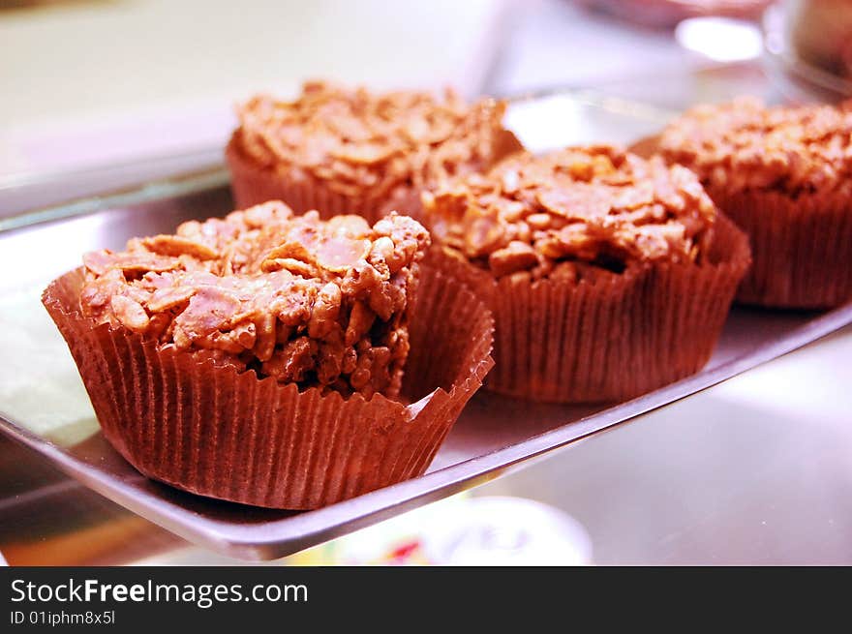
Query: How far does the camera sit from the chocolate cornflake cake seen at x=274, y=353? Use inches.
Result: 11.7 inches.
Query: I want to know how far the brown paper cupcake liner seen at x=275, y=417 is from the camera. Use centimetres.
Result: 30.0 centimetres.
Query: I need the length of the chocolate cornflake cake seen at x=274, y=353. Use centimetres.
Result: 8.0 centimetres.
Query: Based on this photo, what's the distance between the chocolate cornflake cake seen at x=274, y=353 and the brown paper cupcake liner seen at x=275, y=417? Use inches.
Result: 0.5 inches.
